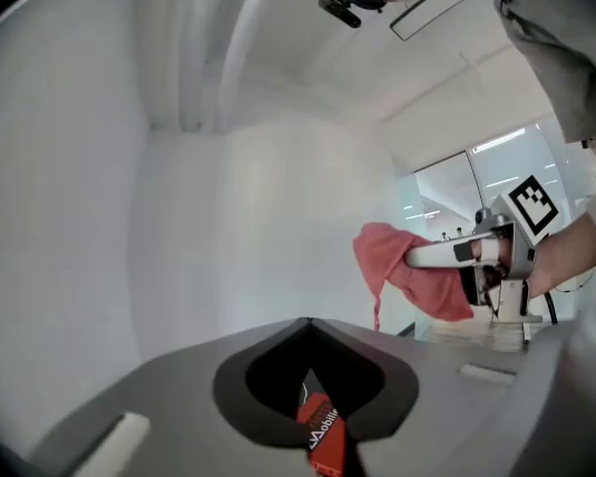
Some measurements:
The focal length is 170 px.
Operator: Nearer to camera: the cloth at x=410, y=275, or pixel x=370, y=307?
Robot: The cloth at x=410, y=275.
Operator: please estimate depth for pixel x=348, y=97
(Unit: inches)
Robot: 64.6 inches.
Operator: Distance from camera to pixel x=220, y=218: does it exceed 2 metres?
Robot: No.
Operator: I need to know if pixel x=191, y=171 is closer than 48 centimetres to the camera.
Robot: No.
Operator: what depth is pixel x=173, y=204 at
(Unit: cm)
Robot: 86.1 centimetres.
